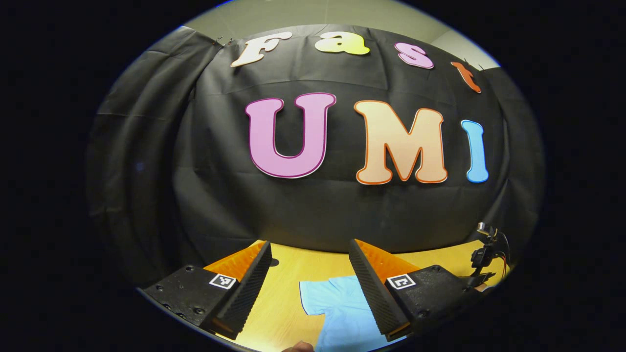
The estimated depth of point (x=310, y=150) from the camera is 17.6 inches.
The camera sees point (x=306, y=75) at a depth of 18.1 inches.
Point (x=199, y=262) has a depth from the camera of 21.1 inches.
The straight-line distance between point (x=306, y=75) and point (x=245, y=194) is 21.6 inches.
The distance from the camera to point (x=337, y=191) is 18.2 inches.
In camera coordinates, point (x=245, y=194) has a depth of 20.8 inches.
